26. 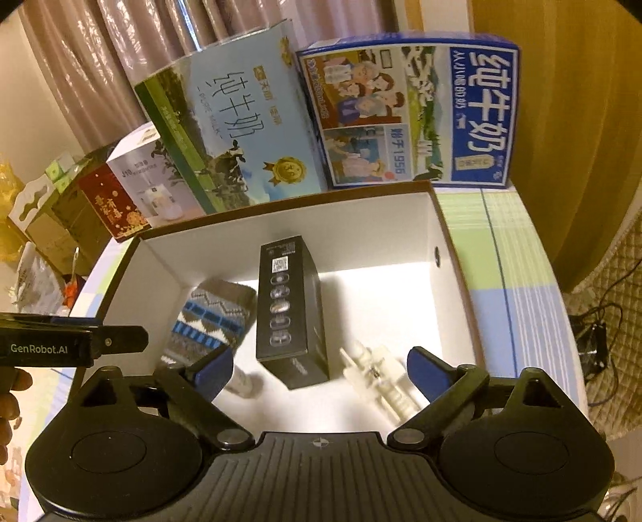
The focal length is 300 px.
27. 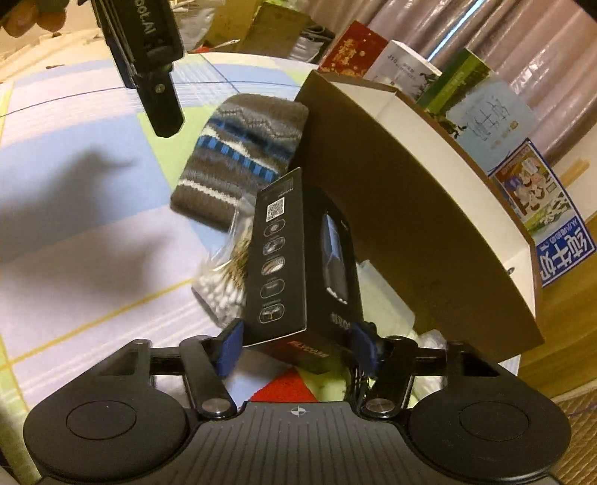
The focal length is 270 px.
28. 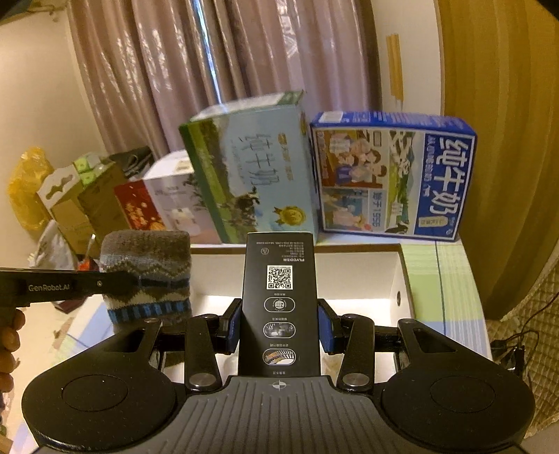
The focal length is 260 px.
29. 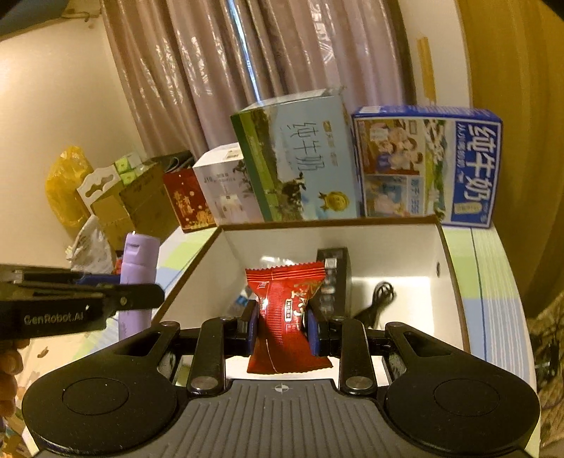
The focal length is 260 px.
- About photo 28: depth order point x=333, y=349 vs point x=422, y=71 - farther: point x=422, y=71
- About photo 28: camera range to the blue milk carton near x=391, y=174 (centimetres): 39.8
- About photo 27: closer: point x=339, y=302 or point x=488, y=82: point x=339, y=302
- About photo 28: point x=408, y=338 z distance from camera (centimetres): 7.4
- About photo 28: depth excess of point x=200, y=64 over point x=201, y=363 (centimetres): 100.4
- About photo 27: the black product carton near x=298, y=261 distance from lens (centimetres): 13.9
